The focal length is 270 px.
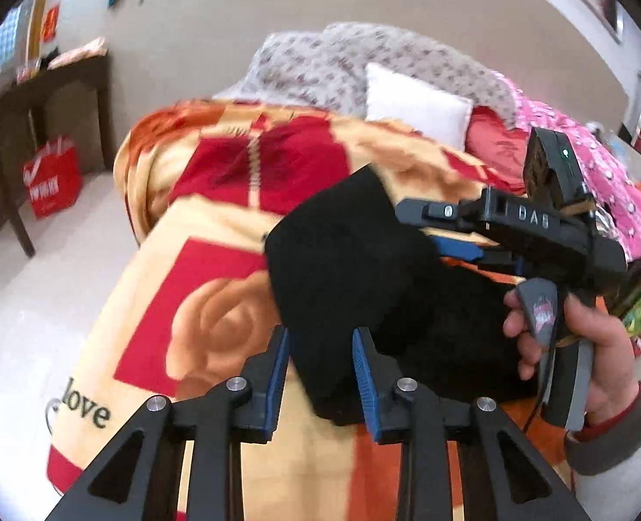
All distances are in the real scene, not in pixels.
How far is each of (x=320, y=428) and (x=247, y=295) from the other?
121 mm

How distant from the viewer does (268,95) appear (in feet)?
2.541

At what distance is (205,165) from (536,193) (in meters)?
0.375

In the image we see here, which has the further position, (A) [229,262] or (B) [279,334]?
(A) [229,262]

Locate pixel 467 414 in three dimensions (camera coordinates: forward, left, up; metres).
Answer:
(0.064, -0.046, -0.047)

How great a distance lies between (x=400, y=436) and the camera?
0.207 feet

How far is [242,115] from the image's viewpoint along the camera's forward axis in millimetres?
500

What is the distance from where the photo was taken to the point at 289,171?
0.330 m

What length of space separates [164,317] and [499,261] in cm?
28.7

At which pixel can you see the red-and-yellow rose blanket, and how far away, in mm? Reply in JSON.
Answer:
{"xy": [219, 308], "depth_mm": 202}

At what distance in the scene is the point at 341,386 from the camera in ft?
0.465

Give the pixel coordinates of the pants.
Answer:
(358, 265)

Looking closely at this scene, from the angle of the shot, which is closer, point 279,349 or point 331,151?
point 279,349

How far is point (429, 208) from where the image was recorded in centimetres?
15.5

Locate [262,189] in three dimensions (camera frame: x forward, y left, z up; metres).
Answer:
(0.322, 0.073, 0.089)

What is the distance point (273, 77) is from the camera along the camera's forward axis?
2.495ft

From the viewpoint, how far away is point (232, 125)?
1.461 ft

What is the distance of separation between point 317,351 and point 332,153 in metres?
0.263

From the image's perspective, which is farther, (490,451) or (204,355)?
(204,355)
